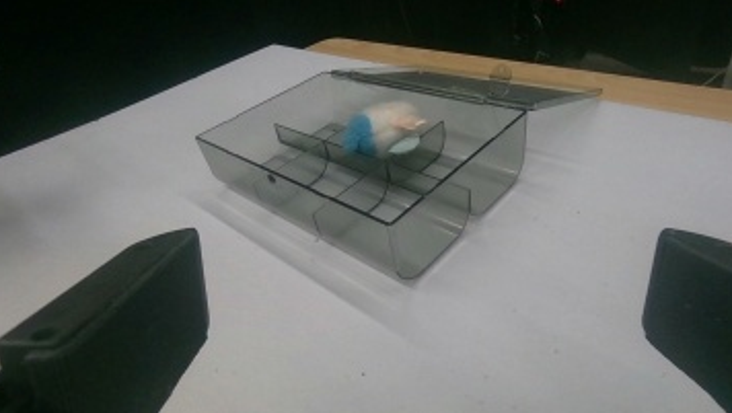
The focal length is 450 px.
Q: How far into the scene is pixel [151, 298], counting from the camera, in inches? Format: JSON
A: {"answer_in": 2.7}
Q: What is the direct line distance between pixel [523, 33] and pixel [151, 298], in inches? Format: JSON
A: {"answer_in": 84.7}
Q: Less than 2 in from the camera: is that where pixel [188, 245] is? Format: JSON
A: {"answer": false}
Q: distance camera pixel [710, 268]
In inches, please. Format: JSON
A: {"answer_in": 2.7}
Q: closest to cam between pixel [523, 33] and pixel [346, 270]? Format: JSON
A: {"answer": "pixel [346, 270]"}
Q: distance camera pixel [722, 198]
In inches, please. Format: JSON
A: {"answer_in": 9.5}
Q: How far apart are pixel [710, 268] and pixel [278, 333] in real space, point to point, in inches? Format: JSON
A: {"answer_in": 7.1}
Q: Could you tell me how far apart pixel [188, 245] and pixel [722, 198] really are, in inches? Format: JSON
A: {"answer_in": 11.0}
